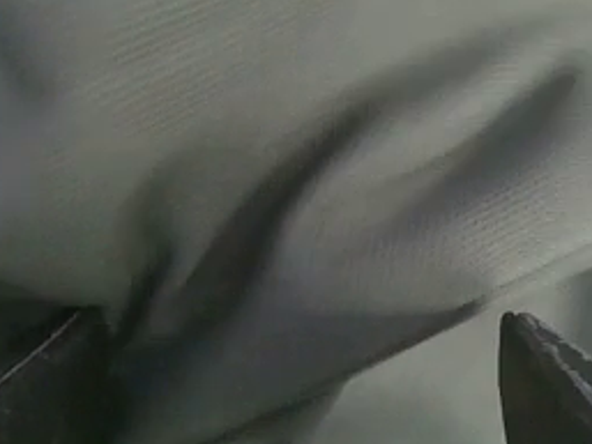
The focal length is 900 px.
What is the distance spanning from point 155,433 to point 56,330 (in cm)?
3.7

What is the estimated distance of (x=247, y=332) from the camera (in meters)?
0.16

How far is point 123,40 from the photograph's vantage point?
129 millimetres

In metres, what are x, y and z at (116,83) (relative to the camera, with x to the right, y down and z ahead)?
(-0.026, -0.020, 0.132)

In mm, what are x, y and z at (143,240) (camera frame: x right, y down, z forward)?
(-25, 3, 149)

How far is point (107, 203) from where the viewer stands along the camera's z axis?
14.0cm

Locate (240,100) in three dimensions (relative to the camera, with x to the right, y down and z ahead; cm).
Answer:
(-0.9, -1.9, 14.1)

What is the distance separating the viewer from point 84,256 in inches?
5.64

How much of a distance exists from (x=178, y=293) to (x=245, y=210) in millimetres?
18

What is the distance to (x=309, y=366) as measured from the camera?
0.16 metres

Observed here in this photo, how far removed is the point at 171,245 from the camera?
0.15 m

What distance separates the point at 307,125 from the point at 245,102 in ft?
0.04

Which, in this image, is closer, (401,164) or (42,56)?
(42,56)

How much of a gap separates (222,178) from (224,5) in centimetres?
2.9

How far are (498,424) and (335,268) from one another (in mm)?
68

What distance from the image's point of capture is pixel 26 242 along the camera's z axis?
0.448 ft

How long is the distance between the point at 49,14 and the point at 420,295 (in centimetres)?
8.0

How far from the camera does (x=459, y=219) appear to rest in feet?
0.52

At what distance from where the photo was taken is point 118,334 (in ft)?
0.51
